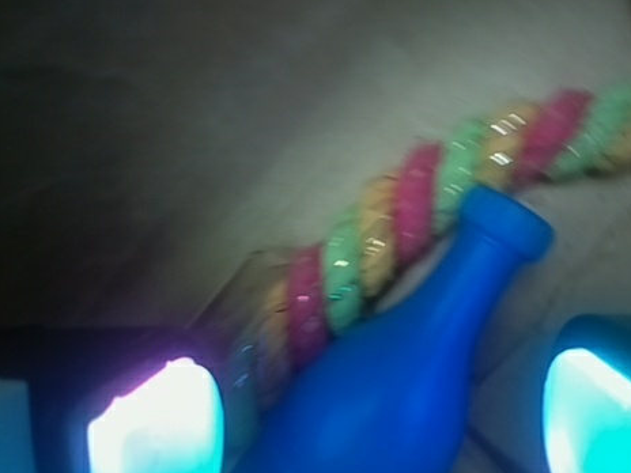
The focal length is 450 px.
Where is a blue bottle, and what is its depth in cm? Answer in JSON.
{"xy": [362, 438], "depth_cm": 7.6}
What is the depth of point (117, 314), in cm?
10.5
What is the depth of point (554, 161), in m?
0.091
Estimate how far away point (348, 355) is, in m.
0.083
